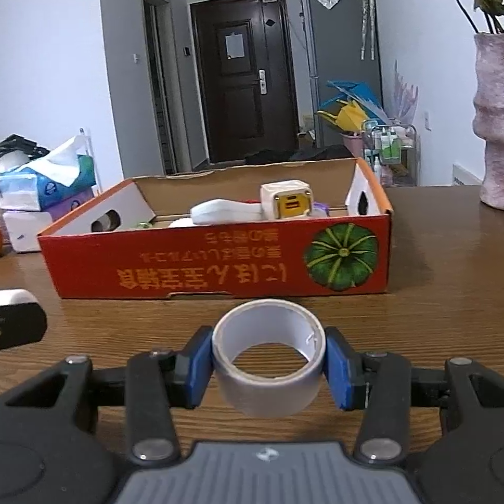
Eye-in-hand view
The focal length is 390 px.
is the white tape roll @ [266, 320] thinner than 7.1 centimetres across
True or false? True.
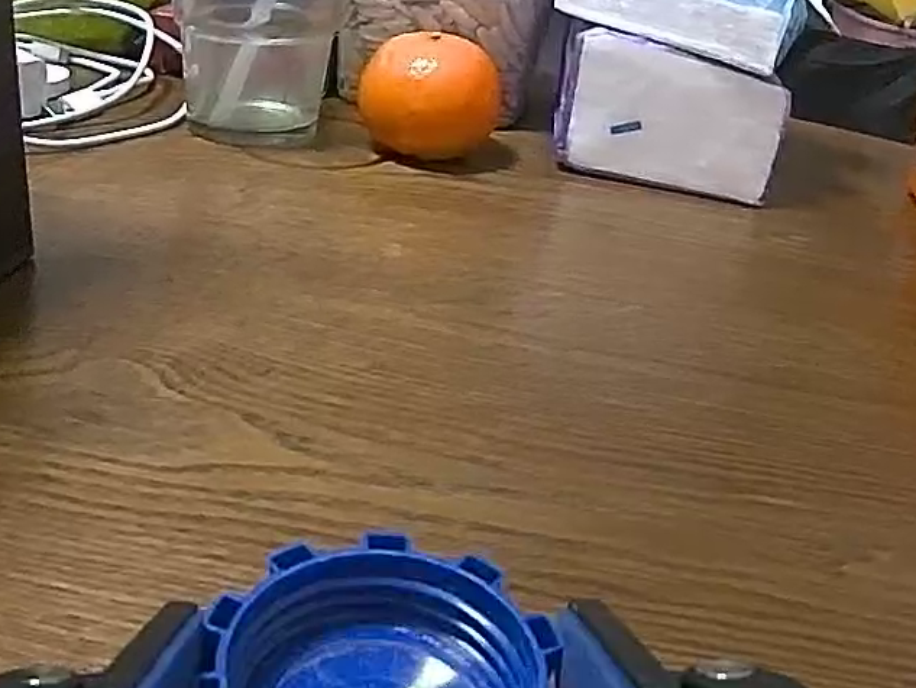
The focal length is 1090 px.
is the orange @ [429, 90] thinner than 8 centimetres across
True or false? True.
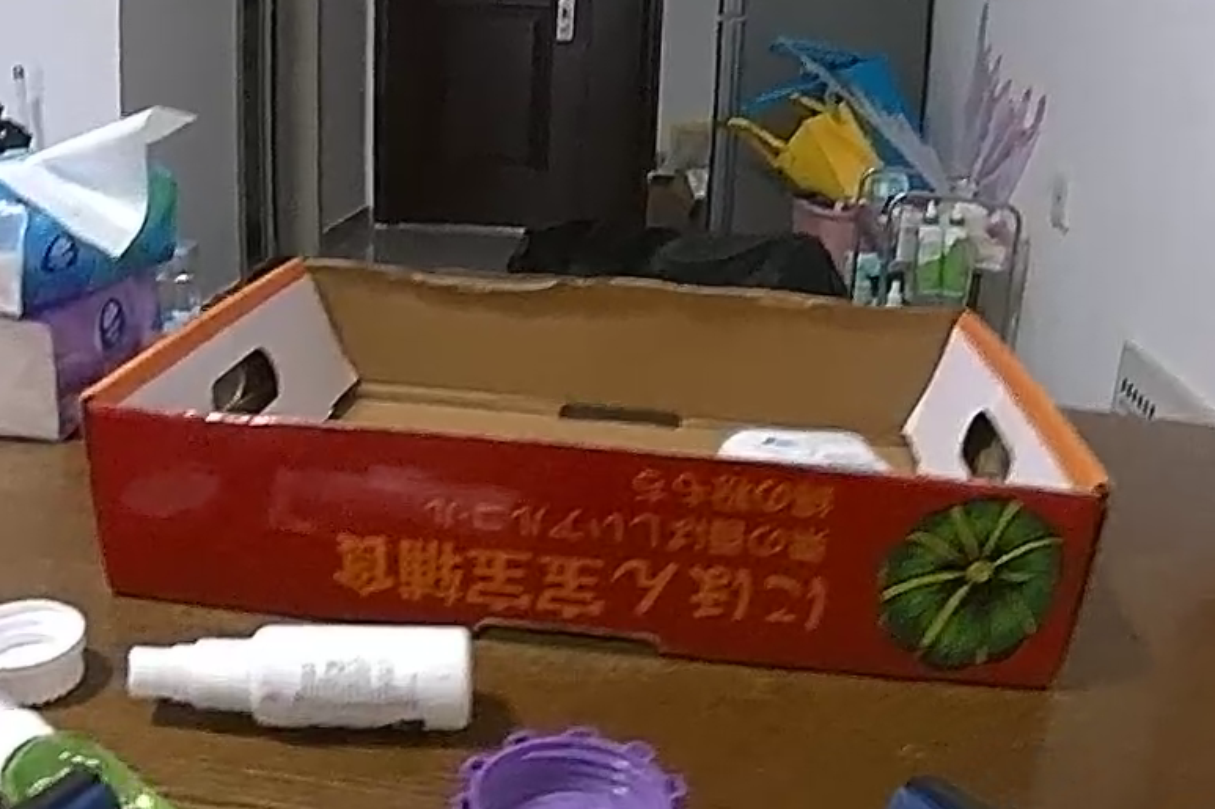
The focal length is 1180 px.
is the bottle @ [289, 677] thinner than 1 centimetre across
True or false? False.
